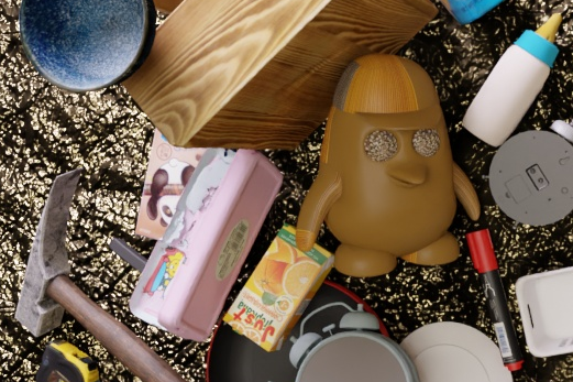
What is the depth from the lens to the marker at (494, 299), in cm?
103.5
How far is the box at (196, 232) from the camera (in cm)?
104.4
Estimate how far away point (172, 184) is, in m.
1.102
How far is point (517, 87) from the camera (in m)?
0.987
